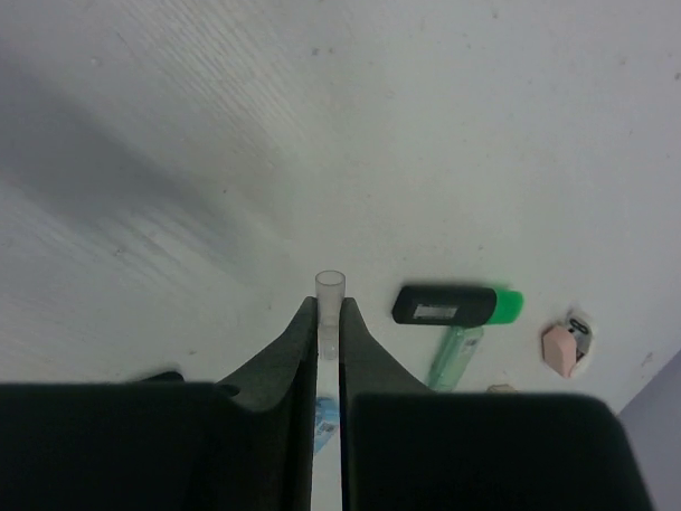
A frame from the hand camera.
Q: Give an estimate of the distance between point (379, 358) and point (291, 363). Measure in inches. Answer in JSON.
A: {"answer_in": 0.8}
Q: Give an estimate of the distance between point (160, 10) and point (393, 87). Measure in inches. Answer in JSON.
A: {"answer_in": 3.7}
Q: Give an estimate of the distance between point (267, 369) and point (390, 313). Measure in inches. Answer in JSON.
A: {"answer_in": 6.8}
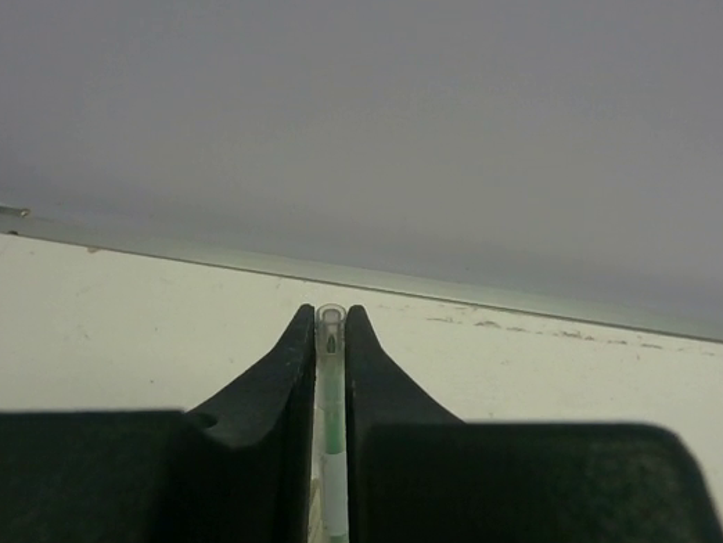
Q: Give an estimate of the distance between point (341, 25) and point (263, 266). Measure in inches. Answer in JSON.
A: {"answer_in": 8.3}
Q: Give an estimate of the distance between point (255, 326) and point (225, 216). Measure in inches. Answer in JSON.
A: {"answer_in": 4.0}
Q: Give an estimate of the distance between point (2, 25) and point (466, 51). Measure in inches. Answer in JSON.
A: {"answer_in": 11.9}
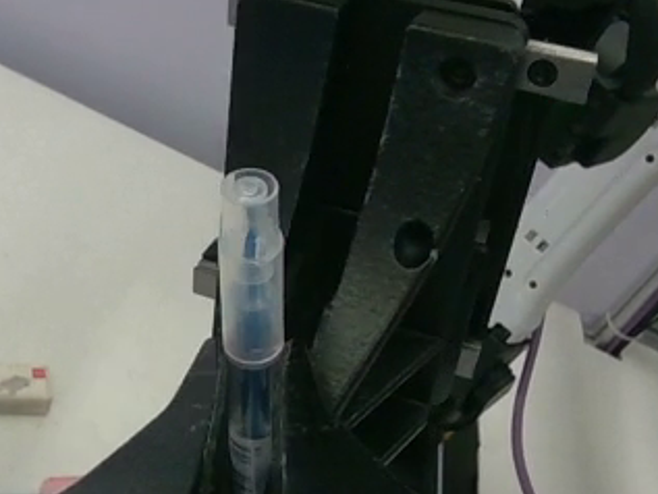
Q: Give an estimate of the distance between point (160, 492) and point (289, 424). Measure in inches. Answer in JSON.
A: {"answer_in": 1.0}
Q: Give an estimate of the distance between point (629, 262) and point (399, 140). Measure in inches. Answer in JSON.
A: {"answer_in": 31.7}
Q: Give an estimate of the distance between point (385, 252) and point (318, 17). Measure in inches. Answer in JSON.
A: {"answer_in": 1.9}
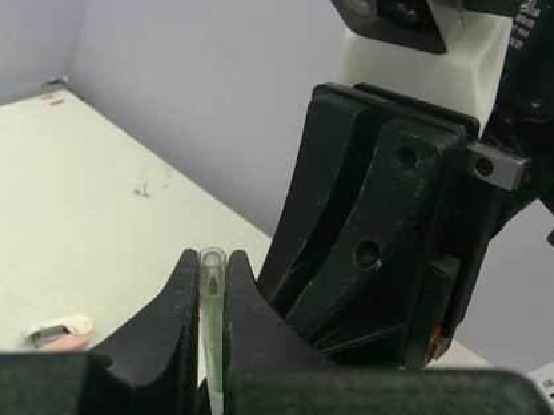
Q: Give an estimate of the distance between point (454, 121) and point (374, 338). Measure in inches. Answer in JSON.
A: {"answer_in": 3.1}
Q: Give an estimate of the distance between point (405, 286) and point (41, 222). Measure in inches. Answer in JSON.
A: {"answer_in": 21.7}
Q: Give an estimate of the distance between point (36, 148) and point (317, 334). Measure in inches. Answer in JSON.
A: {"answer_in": 26.4}
